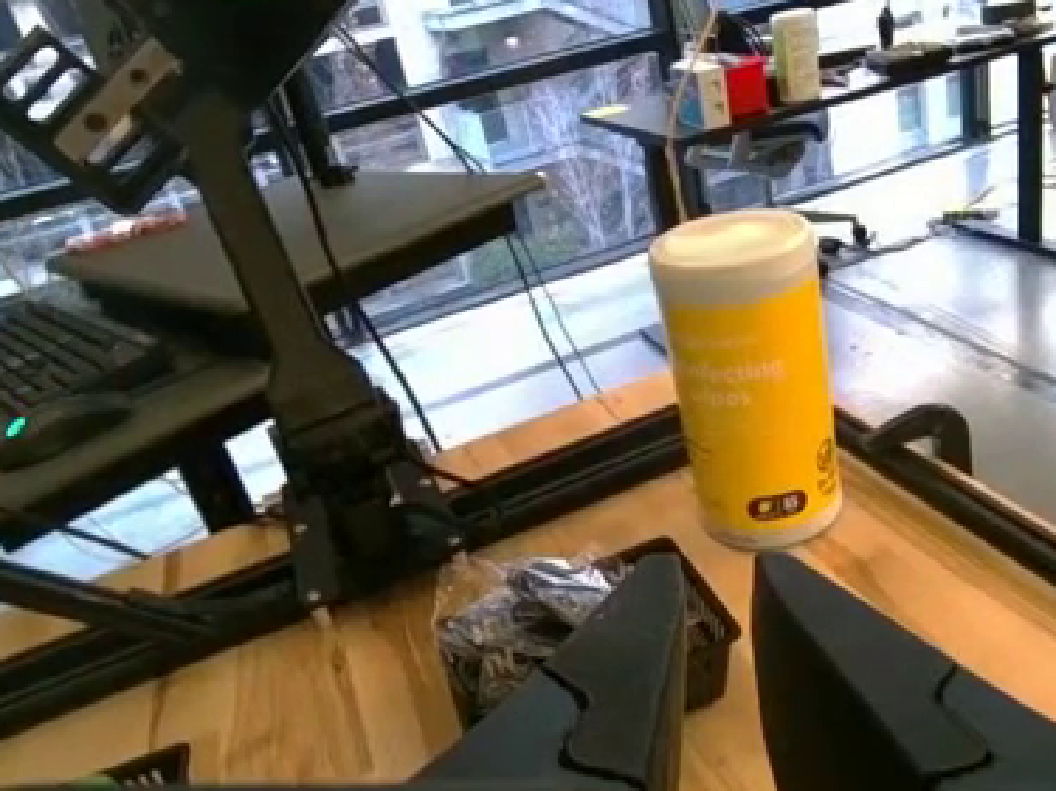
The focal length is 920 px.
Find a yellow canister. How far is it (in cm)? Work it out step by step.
Location: (733, 263)
Edges: (678, 388), (826, 372)
Span in pixels = sqrt((826 - 678)^2 + (388 - 372)^2) = 149 px
Real span ≈ 9.7 cm
Distance = focal length * real span / span in pixels = 920 * 9.7 / 149 = 59.9 cm
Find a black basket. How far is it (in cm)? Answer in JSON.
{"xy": [716, 629], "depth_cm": 50.8}
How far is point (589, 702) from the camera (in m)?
0.07
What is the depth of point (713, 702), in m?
0.52
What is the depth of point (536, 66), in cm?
354.1
